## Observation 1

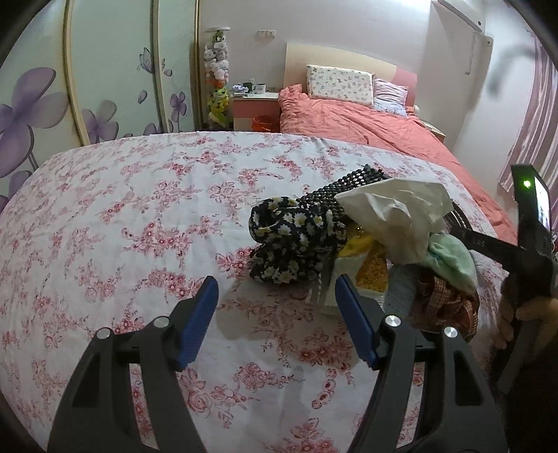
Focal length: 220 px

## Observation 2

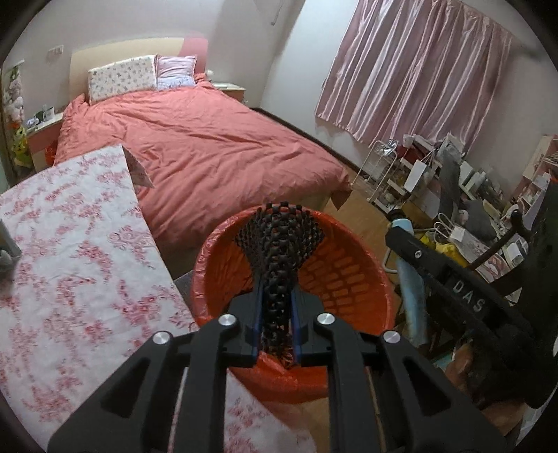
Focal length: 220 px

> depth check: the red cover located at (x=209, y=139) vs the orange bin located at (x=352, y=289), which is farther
the red cover
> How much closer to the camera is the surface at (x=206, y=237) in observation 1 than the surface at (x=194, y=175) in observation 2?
52.7 centimetres
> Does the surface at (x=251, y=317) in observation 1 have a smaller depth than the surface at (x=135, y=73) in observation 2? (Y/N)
Y
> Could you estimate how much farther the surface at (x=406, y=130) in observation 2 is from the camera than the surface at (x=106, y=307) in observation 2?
154.2 centimetres
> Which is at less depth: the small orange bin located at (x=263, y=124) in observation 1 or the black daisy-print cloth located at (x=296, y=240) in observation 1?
the black daisy-print cloth
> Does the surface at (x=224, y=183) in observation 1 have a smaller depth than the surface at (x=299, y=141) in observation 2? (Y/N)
Y
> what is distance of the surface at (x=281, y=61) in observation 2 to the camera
234.0 centimetres
